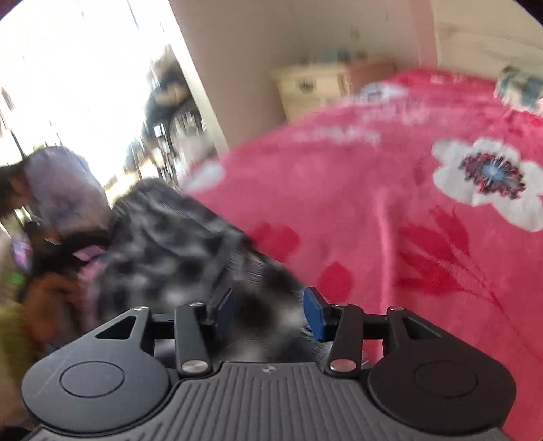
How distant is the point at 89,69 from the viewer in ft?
5.61

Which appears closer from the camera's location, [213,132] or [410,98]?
[410,98]

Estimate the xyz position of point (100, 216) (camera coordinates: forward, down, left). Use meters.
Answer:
(0.891, -0.062, 0.705)

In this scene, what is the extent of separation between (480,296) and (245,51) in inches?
59.12

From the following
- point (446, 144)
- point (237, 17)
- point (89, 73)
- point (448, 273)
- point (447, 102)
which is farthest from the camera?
point (89, 73)

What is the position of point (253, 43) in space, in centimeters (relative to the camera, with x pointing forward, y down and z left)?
(115.1, -107.4, 9.2)

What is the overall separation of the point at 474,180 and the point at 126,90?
291.8 centimetres

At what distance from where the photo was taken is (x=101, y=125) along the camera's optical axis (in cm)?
208.8

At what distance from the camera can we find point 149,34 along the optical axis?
183.1 cm

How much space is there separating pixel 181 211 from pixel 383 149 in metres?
0.35

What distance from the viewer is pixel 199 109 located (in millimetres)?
1417

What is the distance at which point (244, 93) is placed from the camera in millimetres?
1287

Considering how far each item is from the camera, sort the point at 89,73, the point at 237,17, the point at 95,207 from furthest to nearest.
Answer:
the point at 89,73 → the point at 237,17 → the point at 95,207

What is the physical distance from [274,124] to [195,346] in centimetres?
154.7

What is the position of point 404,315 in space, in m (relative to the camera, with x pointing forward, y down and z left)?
(0.078, 0.030, -0.048)

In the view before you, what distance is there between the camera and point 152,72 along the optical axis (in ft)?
4.47

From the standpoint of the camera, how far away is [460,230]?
217 millimetres

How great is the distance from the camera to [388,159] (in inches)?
13.93

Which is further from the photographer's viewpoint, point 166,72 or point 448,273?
point 166,72

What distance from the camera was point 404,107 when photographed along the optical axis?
48.9 cm

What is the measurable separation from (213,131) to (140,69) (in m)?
1.60

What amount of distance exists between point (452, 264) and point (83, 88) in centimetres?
303.9
